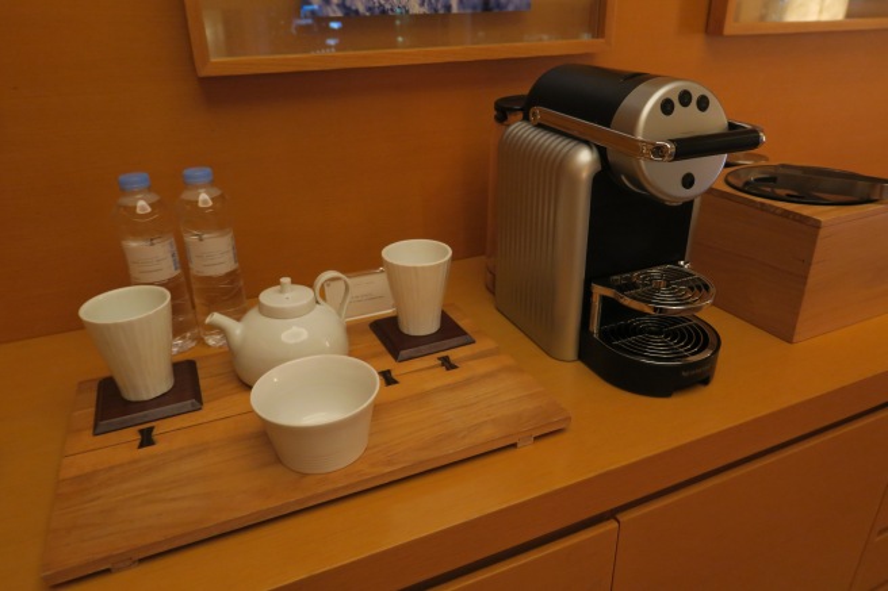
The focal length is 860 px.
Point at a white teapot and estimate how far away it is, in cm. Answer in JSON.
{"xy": [286, 327], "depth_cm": 80.3}
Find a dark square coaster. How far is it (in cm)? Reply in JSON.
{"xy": [146, 409], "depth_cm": 79.2}
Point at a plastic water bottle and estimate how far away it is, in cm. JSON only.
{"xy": [154, 250], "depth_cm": 86.7}
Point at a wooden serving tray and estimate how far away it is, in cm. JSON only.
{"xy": [249, 469], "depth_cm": 72.1}
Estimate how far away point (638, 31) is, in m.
1.126
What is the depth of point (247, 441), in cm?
75.4
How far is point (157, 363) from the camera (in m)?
0.795
